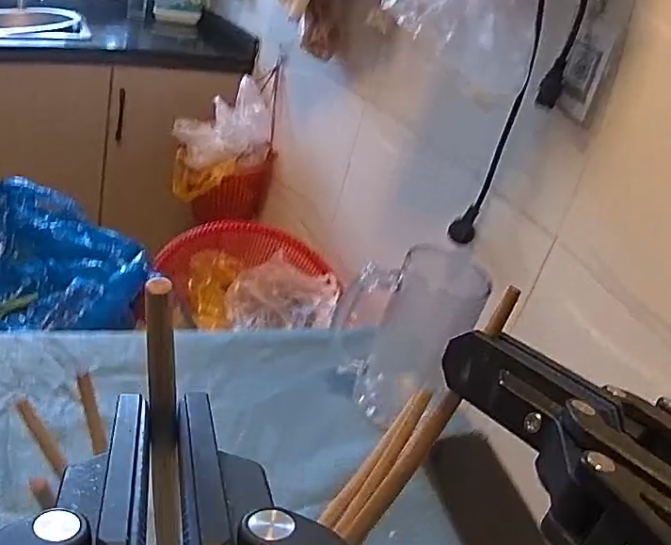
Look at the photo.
Input: Who is nearer to the camera, the spot at pixel <0, 282> or the spot at pixel <133, 92>?
Output: the spot at pixel <0, 282>
Input: Who is nearer to the camera, the spot at pixel <220, 279> or the spot at pixel <207, 214>?
Output: the spot at pixel <220, 279>
Input: Who is nearer to the camera, the spot at pixel <178, 184> or the spot at pixel <569, 195>?
Output: the spot at pixel <569, 195>
